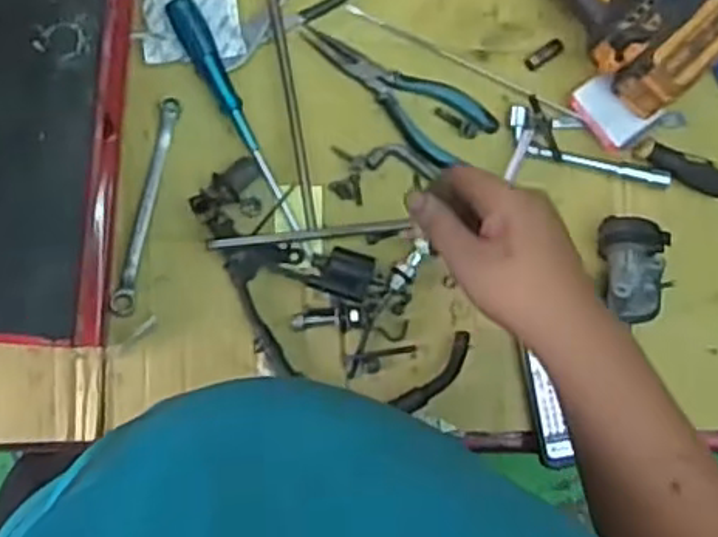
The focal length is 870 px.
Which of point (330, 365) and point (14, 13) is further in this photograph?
point (330, 365)

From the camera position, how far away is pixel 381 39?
80.6 cm

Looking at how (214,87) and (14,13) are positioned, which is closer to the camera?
(14,13)

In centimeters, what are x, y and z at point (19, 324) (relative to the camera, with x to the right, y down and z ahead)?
(-23.3, 3.8, 58.8)

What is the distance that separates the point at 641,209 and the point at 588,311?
329mm

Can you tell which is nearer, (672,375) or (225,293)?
(225,293)

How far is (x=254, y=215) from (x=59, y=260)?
0.209 meters

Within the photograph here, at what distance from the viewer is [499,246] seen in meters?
0.545

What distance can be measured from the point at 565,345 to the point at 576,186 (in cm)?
34.6

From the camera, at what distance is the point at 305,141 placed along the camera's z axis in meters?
0.775

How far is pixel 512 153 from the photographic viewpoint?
804mm

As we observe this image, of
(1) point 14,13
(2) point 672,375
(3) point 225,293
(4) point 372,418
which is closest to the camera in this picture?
(4) point 372,418

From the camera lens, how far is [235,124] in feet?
2.481

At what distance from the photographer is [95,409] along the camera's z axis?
74.0 cm

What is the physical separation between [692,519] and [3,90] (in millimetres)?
510

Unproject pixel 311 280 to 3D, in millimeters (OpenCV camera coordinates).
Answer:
(-42, 11, 754)

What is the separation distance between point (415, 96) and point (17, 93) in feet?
1.181

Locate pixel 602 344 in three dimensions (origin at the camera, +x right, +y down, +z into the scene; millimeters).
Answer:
(143, 45, 520)

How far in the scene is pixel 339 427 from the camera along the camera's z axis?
1.347 ft

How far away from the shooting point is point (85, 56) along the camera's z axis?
60.1 centimetres

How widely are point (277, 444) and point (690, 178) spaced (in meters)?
0.582

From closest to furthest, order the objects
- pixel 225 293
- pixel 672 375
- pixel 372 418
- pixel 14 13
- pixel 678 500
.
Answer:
1. pixel 372 418
2. pixel 678 500
3. pixel 14 13
4. pixel 225 293
5. pixel 672 375

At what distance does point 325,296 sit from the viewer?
775mm
